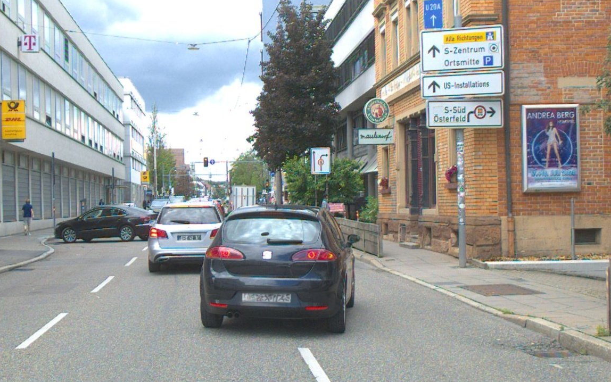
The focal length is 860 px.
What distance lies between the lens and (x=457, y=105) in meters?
19.1

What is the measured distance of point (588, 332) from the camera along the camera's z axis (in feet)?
31.8

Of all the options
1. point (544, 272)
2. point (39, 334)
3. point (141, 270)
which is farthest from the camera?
point (141, 270)

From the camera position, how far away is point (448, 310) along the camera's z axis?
12526 millimetres

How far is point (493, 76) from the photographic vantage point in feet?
62.4

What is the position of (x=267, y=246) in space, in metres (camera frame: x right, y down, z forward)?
(-0.42, 0.59, 9.52)

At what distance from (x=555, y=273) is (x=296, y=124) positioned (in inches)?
1186

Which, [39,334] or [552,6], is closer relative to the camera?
[39,334]

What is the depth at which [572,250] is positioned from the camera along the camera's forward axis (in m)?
19.5

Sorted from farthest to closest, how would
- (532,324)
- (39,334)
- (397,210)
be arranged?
1. (397,210)
2. (532,324)
3. (39,334)

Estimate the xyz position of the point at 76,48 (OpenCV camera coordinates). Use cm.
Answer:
(-1605, -953, 5928)

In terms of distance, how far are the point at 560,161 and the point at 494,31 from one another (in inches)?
122

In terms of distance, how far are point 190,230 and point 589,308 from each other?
8.59 metres

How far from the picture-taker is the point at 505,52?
19.1 metres

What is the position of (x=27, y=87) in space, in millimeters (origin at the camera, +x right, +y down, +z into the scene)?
(-14149, -5048, 42975)

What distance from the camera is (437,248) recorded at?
22.8 metres

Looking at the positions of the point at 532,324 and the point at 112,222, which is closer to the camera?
the point at 532,324

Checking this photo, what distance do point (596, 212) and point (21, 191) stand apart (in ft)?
107

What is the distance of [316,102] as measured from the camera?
47509mm

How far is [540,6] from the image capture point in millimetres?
19940

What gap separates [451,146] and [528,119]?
8.62 feet

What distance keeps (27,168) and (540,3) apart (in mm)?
33446
